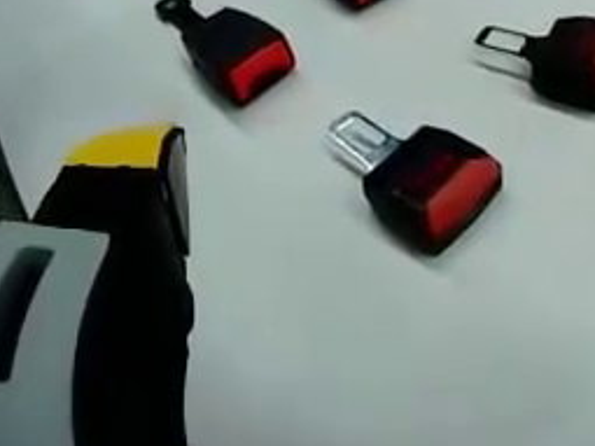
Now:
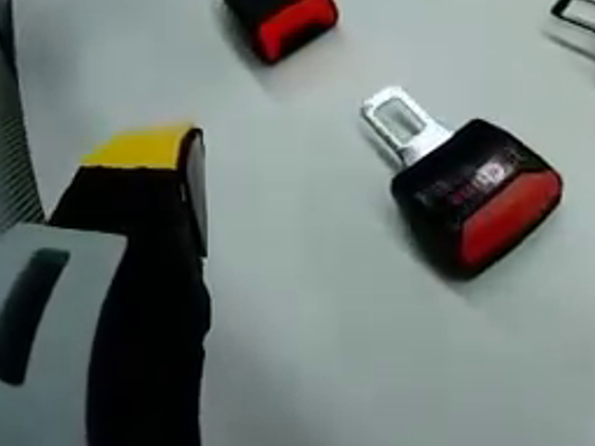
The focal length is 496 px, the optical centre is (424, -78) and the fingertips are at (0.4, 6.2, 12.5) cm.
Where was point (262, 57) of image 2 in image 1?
[233, 99]
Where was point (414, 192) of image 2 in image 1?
[384, 184]
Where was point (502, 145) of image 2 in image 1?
[451, 142]
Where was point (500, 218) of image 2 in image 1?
[457, 197]
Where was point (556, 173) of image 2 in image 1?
[496, 161]
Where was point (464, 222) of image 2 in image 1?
[429, 202]
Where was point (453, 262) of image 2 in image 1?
[421, 238]
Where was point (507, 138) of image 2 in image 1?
[453, 137]
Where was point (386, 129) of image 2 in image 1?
[349, 146]
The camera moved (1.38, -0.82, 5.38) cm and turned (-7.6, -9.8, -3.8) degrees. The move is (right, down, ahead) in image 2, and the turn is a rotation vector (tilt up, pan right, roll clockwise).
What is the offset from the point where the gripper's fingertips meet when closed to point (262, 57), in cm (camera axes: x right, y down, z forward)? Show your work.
In image 1: (233, 99)
Lens distortion: too large to triangulate
Depth ≈ 25.2 cm
Right of the camera ≈ -8.8 cm
Down from the camera ≈ 7.3 cm
Offset = (right, down, depth) - fingertips = (-8.8, 7.3, 25.2) - (0.4, 6.2, 12.5) = (-9.2, 1.1, 12.7) cm
Between the fingers? no
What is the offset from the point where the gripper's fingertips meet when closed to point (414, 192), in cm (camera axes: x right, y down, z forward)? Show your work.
In image 1: (384, 184)
Lens distortion: large, but it mostly cancels out here
With the camera's turn undone = (384, 184) rotated by (7.6, 9.8, 3.8) degrees = (455, 104)
Disparity in y = 104 - 192 = -88 px
Pixels from centre = 104 - (-78) = 182 px
Depth = (focal length × move down - pixels from centre × move ahead) / disparity = (496 × (-0.82) - 182 × 5.38) / (-88) = (-406.72 - 979.16) / (-88) = -1385.88 / (-88) = 15.7 cm
Right of the camera ≈ -0.4 cm
Down from the camera ≈ 9.6 cm
Offset = (right, down, depth) - fingertips = (-0.4, 9.6, 15.7) - (0.4, 6.2, 12.5) = (-0.8, 3.4, 3.2) cm
Between the fingers? no
